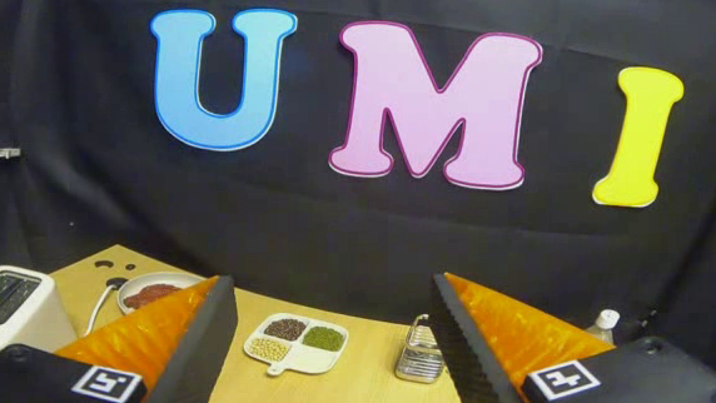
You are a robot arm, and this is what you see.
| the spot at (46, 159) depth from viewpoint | 88 centimetres |
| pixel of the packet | not found |
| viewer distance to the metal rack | 61 centimetres |
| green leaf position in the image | not in frame |
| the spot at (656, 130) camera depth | 60 centimetres |
